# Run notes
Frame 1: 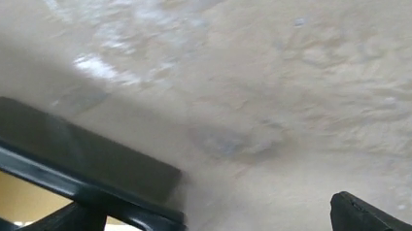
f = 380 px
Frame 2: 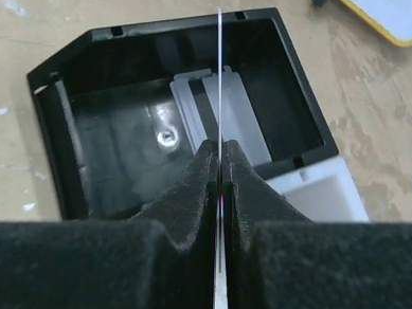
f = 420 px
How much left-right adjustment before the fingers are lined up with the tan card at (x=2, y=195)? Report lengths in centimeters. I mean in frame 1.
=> left by 11.7 centimetres
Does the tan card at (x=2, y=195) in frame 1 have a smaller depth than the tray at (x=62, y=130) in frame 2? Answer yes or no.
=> yes
